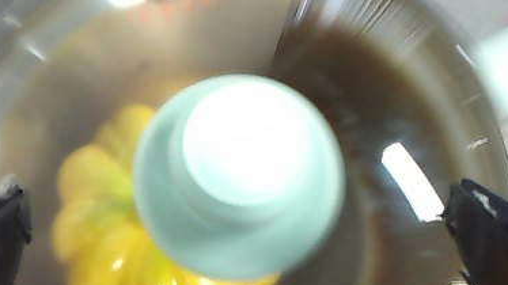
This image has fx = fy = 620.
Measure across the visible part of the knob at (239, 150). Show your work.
Actual size ~ 4.8 cm
Opposite edges: (239, 75), (239, 281)
Size in the image = 281 - 75 = 206 px
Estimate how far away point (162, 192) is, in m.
0.14
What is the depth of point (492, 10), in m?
0.36
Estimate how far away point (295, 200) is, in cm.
13.9
